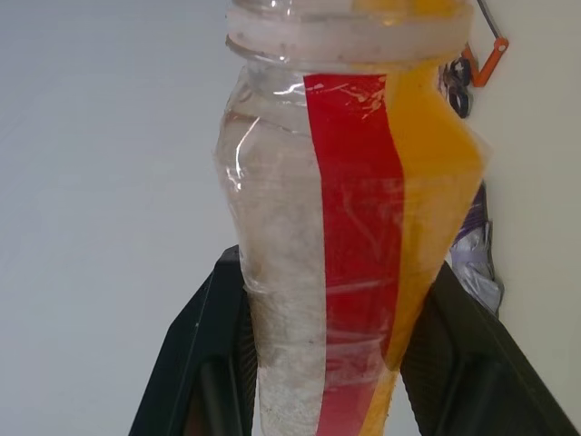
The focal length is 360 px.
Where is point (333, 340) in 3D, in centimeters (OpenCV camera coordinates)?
(0.8, 2.4, 7.0)

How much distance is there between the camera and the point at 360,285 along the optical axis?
0.203 feet

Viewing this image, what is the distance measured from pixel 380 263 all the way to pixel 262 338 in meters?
0.031

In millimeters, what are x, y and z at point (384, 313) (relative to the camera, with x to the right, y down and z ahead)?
(17, 17, 65)

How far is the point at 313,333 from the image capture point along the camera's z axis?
7.0 centimetres

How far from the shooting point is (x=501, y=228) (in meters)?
0.428

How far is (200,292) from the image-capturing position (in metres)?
0.070

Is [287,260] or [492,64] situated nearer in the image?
[287,260]

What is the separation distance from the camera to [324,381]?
0.077 m

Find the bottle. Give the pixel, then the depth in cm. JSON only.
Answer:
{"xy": [346, 227], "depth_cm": 5.8}

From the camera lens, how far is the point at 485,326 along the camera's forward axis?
0.062 meters

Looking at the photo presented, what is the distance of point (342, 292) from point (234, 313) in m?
0.020

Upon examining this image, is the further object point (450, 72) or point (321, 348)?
point (450, 72)

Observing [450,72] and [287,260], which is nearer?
[287,260]

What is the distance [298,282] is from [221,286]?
0.64 inches

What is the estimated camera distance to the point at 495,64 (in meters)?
0.443

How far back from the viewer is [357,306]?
2.53 inches
